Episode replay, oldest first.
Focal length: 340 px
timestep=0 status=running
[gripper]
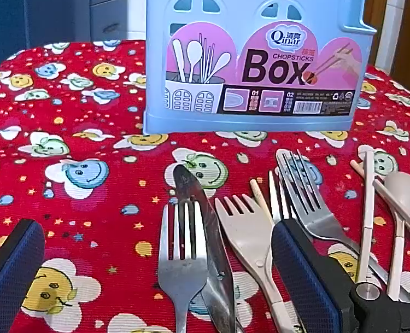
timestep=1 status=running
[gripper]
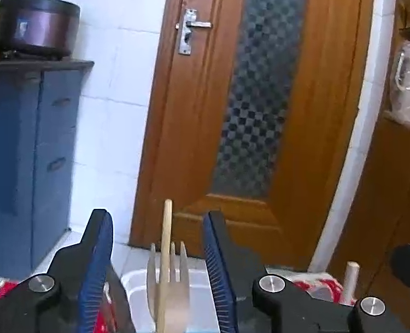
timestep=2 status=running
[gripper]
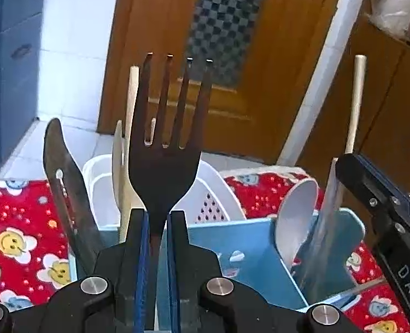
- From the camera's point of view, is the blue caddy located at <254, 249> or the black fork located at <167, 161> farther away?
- the blue caddy
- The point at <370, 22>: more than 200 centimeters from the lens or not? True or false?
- false
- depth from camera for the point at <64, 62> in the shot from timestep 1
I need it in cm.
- roughly 100.0 centimeters
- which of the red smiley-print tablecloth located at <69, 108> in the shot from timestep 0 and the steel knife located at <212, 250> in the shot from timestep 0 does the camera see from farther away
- the red smiley-print tablecloth
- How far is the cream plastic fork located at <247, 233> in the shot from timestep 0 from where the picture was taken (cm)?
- roughly 17.4 centimeters
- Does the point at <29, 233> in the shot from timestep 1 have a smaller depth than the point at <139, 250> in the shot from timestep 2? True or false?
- false
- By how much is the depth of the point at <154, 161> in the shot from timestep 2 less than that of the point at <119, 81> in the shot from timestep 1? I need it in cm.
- 118.2 centimeters
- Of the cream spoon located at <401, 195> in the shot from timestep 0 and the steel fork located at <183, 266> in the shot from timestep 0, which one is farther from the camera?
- the cream spoon
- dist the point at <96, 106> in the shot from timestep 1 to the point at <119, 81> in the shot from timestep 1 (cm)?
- roughly 14.3 centimeters
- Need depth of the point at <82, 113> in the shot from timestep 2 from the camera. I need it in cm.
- roughly 143.5 centimeters
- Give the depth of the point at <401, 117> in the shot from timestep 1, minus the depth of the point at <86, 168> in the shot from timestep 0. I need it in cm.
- 88.9 centimeters
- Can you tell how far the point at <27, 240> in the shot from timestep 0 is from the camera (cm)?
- roughly 9.2 centimeters
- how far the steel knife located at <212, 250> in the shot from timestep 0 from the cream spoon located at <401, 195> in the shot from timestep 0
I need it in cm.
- roughly 14.2 centimeters
